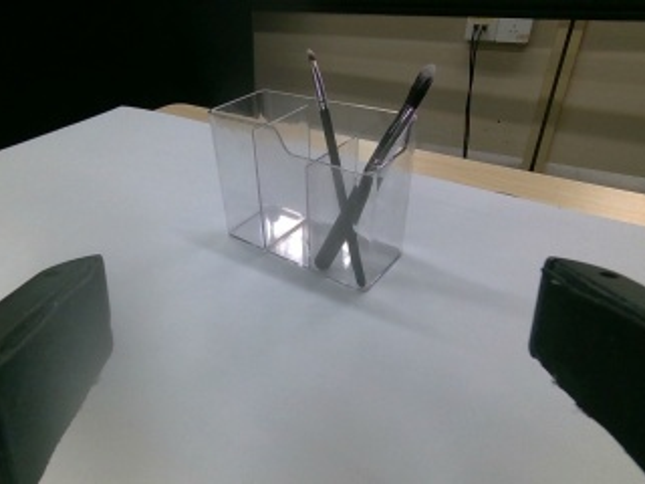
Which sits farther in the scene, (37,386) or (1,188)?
(1,188)

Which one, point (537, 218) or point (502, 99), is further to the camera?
point (502, 99)

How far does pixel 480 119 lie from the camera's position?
4.772 ft

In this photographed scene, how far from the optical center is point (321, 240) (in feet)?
0.934

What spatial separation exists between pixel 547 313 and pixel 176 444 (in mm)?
178

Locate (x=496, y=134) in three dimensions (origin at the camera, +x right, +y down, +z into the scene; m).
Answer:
(0.552, -0.345, 1.456)

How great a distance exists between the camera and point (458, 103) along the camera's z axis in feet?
4.759

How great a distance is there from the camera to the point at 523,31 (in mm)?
1267

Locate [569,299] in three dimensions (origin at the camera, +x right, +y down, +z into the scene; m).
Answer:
(0.044, 0.010, 0.083)

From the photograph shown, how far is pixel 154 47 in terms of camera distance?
103.2 cm

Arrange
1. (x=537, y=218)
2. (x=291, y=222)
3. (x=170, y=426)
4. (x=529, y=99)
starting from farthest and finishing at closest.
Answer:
(x=529, y=99) → (x=537, y=218) → (x=291, y=222) → (x=170, y=426)

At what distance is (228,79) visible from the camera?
1303 mm

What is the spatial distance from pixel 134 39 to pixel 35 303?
1100 mm

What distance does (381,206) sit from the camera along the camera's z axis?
0.865ft

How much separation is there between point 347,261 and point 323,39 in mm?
1470

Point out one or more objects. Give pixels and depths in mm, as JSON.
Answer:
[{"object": "thin brush", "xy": [327, 122], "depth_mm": 272}]

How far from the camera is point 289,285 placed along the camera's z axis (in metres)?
0.296

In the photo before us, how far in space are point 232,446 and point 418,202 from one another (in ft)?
0.834
